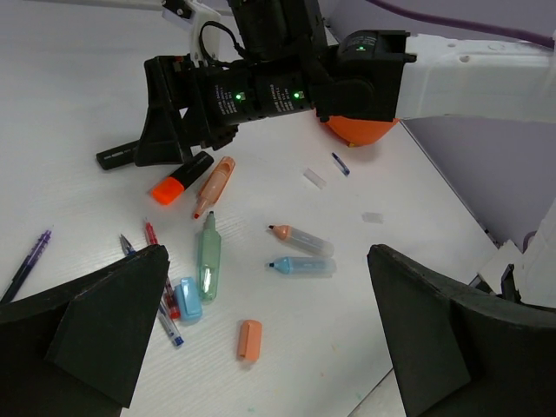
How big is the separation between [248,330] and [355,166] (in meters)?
0.38

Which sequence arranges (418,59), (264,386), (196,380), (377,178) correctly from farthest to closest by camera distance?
(377,178) > (264,386) > (196,380) > (418,59)

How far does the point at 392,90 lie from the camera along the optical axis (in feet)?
0.93

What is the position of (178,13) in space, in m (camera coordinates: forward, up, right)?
(0.320, 0.190, -0.097)

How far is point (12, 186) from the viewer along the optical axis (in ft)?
1.14

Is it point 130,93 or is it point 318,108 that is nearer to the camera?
point 318,108

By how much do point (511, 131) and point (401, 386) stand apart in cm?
75.3

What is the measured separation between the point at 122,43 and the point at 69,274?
1.220 feet

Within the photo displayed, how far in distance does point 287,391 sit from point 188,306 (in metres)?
0.14

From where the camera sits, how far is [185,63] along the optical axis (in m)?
0.32

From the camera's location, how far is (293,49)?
284 millimetres

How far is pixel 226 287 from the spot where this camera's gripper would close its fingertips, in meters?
0.27

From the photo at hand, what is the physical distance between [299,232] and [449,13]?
0.61 metres

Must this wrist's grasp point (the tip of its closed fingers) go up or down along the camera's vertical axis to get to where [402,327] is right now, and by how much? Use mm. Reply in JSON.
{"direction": "down", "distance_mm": 22}

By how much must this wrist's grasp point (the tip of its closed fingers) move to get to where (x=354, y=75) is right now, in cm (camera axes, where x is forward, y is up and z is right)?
(13.4, 13.2, 6.8)

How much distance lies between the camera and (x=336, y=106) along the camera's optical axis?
299 millimetres

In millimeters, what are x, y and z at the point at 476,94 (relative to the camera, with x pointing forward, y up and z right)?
(272, 96, 159)

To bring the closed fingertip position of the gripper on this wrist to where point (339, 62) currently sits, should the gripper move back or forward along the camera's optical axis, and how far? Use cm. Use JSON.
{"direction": "forward", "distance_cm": 13.5}

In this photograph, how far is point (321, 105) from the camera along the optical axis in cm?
30.3

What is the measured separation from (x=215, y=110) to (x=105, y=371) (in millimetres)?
284

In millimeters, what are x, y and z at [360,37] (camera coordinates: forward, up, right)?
(304, 158, 72)

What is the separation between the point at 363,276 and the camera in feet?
1.67

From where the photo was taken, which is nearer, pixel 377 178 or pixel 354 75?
pixel 354 75

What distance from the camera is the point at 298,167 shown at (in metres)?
0.56

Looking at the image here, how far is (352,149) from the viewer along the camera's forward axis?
65.3 centimetres

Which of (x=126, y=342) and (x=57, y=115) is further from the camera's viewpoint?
(x=57, y=115)

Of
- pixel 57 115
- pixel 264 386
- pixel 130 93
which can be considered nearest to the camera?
pixel 264 386
